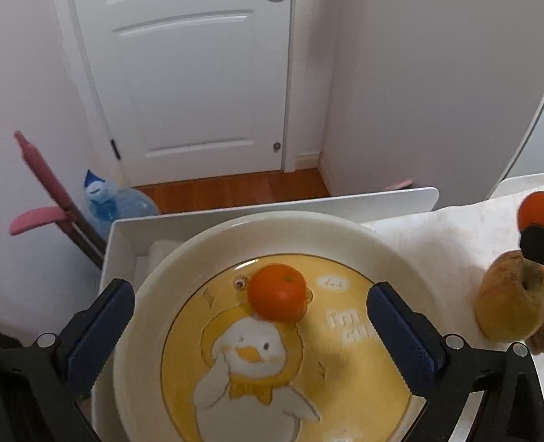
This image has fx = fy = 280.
Query: How distant is the cream plate located at <209, 252> from point <161, 243>? A rough figure will do.
Result: 4 cm.
Query: I need to know which of point <347, 96> and point <284, 130> is farther from the camera.
Result: Point <284, 130>.
Query: Locate the white tray with one point.
Result: <120, 238>
